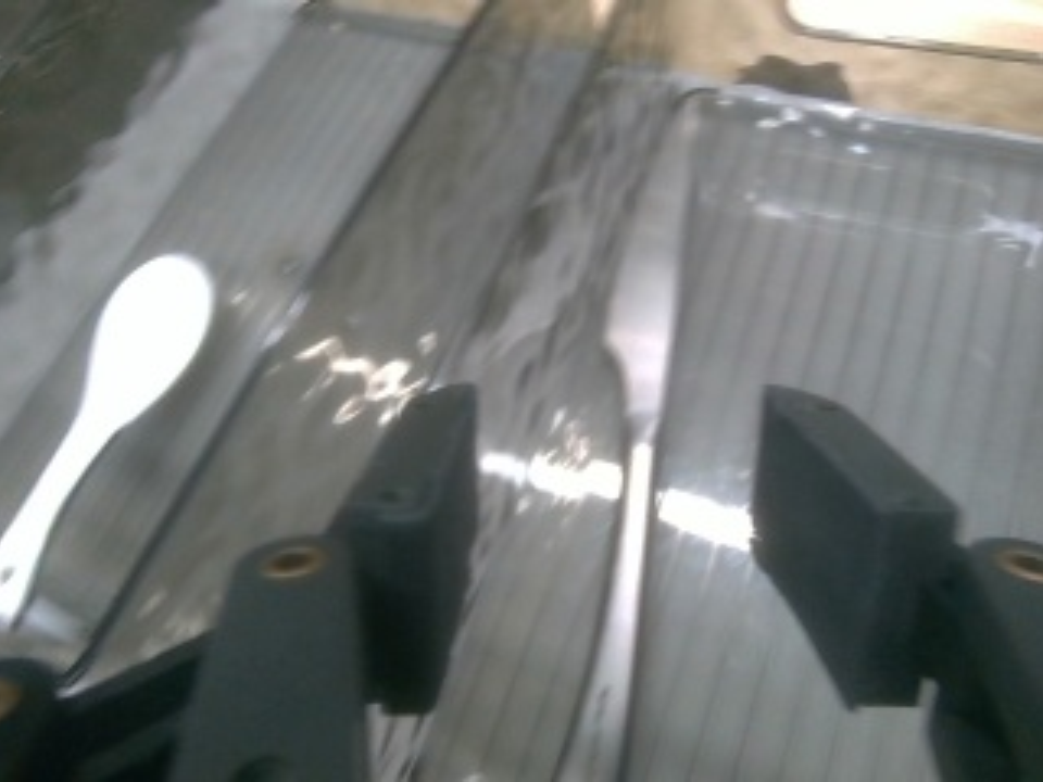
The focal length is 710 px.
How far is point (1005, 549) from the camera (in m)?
0.069
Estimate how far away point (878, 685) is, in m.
0.076
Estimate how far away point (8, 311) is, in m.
0.251
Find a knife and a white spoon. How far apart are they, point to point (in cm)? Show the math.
Knife: at (643, 304), depth ≈ 23.3 cm
White spoon: at (158, 311), depth ≈ 24.7 cm
Offset in the image plane ≈ 16.8 cm
Depth offset = 24.7 - 23.3 = 1.4 cm
Total distance = sqrt(offset in the image plane^2 + depth offset^2) = sqrt(16.8^2 + 1.4^2) = 16.9 cm
